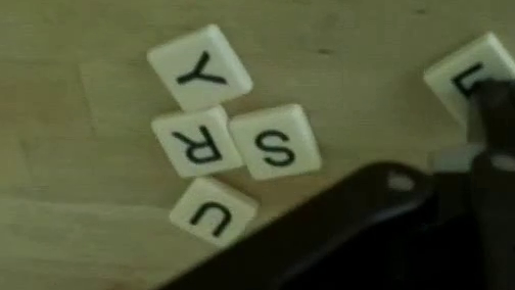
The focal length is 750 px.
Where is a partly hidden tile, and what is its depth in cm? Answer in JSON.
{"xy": [473, 73], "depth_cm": 17.3}
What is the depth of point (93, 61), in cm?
18.3
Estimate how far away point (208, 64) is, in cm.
17.5
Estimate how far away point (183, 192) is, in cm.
20.2
